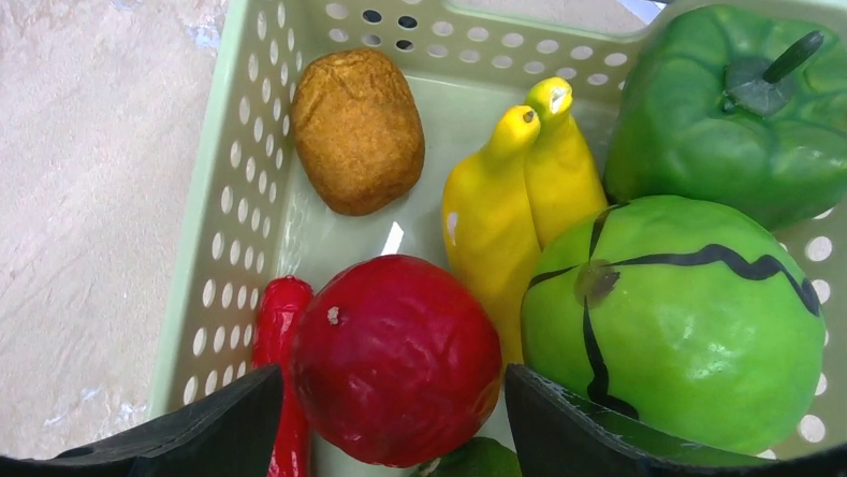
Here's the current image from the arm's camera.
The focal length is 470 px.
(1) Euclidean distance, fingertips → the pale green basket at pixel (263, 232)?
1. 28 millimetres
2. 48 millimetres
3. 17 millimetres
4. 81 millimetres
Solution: 4
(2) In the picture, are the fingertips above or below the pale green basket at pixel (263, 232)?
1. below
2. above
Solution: 1
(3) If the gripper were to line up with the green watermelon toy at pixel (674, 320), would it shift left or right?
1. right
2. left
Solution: 1
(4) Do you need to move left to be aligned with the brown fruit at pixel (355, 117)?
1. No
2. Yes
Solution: 2
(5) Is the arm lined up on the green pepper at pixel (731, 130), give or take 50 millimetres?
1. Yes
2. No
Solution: 2
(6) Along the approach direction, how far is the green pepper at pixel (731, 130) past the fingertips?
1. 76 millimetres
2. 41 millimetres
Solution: 2
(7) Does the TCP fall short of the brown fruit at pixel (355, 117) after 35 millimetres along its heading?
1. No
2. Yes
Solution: 2
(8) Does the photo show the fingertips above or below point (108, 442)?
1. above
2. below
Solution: 1
